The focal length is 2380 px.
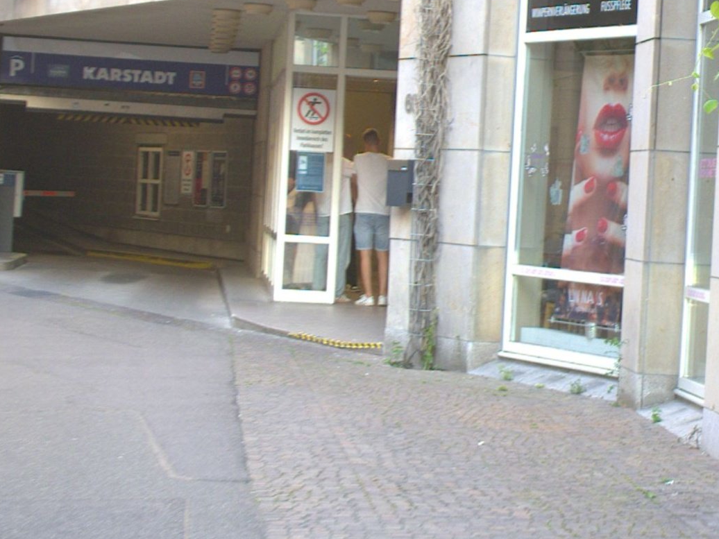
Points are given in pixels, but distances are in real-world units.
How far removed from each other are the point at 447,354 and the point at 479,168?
1.54 m

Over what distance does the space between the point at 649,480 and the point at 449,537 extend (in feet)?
8.00

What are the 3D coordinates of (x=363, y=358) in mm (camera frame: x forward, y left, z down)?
(19215, -32, 718)

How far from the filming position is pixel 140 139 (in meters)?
41.0

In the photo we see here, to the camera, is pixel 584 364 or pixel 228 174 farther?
pixel 228 174

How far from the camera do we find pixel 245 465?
12.1m

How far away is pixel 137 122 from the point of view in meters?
41.0

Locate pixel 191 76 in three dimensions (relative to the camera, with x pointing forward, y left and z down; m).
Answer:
(32.99, 2.33, -2.65)

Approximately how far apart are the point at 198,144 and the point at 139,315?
1506cm

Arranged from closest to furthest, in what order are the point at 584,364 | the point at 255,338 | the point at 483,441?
the point at 483,441 < the point at 584,364 < the point at 255,338

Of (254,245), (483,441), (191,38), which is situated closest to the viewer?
(483,441)

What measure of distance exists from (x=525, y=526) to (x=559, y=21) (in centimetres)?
884

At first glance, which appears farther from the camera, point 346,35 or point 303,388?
point 346,35

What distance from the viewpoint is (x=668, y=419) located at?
15076 millimetres

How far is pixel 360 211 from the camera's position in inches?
1017

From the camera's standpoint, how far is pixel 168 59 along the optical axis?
32.9m

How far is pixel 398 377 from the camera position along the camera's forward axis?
17699 mm

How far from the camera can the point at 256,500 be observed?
1111cm

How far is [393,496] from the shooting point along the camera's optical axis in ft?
36.5

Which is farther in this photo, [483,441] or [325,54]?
[325,54]

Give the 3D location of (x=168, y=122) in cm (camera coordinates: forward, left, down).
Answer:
(3955, 318, -243)

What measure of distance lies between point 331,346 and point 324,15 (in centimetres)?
594

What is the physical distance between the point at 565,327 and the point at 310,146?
750cm
